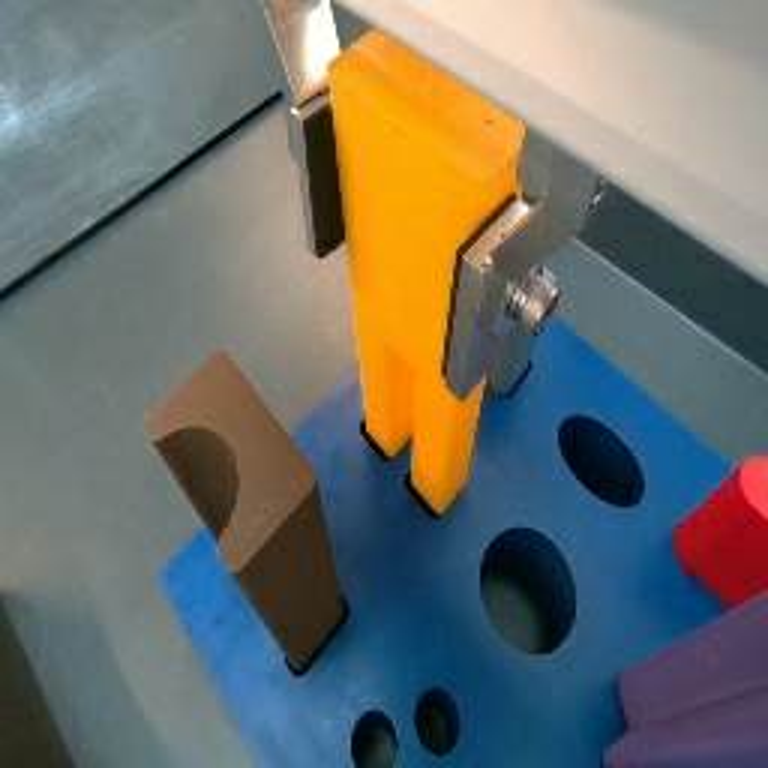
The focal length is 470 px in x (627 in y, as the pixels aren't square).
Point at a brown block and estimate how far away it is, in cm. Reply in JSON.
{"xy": [259, 541], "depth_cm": 11.7}
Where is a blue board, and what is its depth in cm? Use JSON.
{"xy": [355, 667], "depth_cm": 19.7}
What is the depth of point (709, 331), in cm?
33.0
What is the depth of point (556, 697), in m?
0.19
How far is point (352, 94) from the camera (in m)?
0.12
